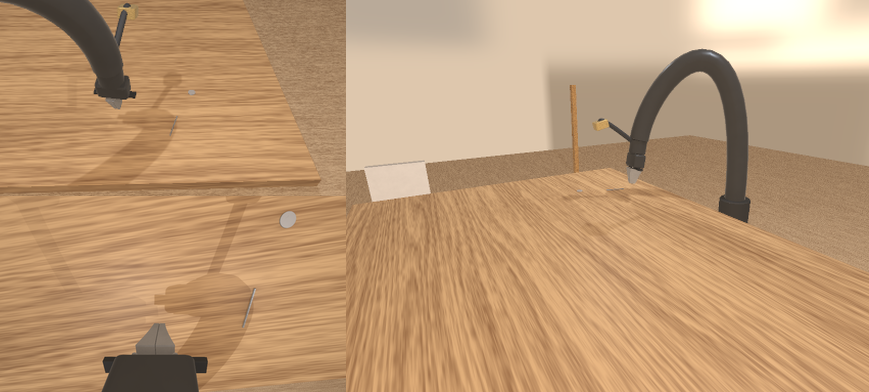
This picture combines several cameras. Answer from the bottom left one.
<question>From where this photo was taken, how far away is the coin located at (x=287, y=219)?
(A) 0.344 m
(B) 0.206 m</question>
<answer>(B)</answer>
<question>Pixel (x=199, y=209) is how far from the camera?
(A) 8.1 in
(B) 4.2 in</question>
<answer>(A)</answer>
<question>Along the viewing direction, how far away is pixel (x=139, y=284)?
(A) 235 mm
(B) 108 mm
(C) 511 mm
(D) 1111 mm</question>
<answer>(A)</answer>
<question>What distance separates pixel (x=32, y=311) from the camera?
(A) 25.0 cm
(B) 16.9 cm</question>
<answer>(A)</answer>
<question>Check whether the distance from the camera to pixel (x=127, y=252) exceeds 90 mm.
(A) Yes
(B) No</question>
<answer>(A)</answer>
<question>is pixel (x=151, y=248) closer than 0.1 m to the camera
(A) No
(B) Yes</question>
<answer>(A)</answer>
